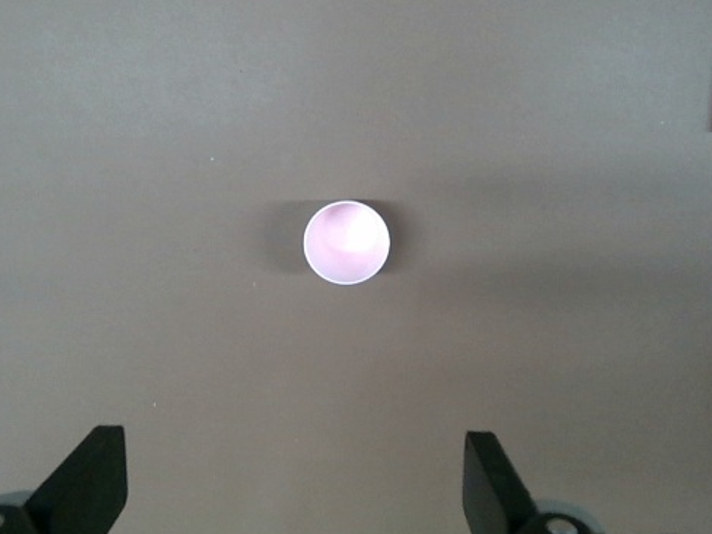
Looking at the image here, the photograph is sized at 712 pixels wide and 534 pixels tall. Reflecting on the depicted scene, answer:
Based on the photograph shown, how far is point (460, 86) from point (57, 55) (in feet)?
1.323

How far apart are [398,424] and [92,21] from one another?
53.1 centimetres

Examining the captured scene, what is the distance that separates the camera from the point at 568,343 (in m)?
0.633

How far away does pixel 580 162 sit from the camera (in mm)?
584

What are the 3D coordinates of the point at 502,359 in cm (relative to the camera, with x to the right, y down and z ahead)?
(15.8, 10.0, 63.7)

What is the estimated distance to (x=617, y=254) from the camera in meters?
0.609

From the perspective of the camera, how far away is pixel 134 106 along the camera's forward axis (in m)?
0.565

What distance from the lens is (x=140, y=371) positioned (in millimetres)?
637

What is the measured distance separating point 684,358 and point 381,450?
1.134 ft

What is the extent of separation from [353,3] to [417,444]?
47.5 cm

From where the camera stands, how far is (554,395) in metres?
0.648

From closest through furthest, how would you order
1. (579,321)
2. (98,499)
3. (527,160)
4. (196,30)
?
1. (98,499)
2. (196,30)
3. (527,160)
4. (579,321)

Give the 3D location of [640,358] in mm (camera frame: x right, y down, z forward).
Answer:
(308, 98, 638)

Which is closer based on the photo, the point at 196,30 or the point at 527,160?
the point at 196,30

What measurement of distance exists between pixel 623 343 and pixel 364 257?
0.299m

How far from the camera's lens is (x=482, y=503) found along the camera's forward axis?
13.8 centimetres

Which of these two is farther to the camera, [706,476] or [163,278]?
[706,476]

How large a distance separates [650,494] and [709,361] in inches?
6.72

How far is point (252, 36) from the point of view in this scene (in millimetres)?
550

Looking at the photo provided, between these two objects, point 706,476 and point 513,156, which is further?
point 706,476

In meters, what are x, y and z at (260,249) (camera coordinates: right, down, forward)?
(-0.101, -0.018, 0.604)

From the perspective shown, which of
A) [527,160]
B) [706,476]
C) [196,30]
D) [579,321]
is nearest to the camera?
[196,30]

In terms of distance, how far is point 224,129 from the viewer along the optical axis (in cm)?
57.2
